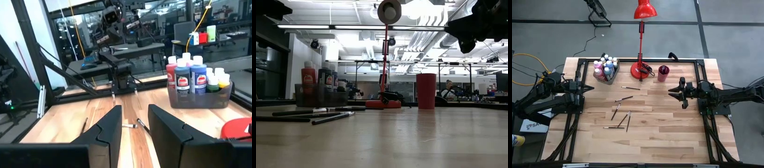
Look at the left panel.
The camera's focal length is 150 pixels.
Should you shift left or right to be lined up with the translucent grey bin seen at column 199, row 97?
Right.
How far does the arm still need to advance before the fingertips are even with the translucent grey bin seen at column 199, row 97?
14 inches.
